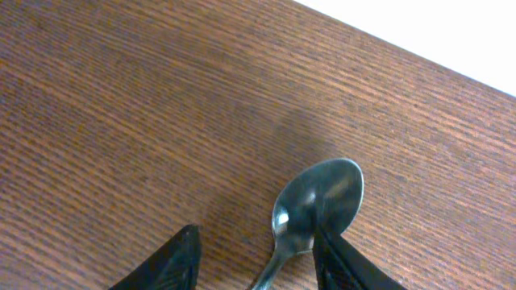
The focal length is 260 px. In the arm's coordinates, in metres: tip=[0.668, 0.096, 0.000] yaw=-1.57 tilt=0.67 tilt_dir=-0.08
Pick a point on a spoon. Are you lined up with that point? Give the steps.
Spoon: pixel (318, 200)
Where the gripper would land, going straight down: (255, 236)
Gap right in the image: about 0.023 m
Gap up in the image: about 0.013 m
Image right, in the arm's axes = (cos(yaw), sin(yaw)) = (cos(-1.57), sin(-1.57)) = (0.001, -1.000)
Image up, in the arm's axes = (-sin(yaw), cos(yaw)) = (1.000, 0.001)
Move = gap right * image right + gap up * image up = 0.023 * (0.001, -1.000) + 0.013 * (1.000, 0.001) = (0.013, -0.023) m
Goal = tip + move = (0.668, 0.096) + (0.013, -0.023) = (0.681, 0.073) m
Distance to move = sqrt(0.013^2 + (-0.023)^2) = 0.026 m
Lined up (within 0.02 m)? 0.026 >= 0.02, so no
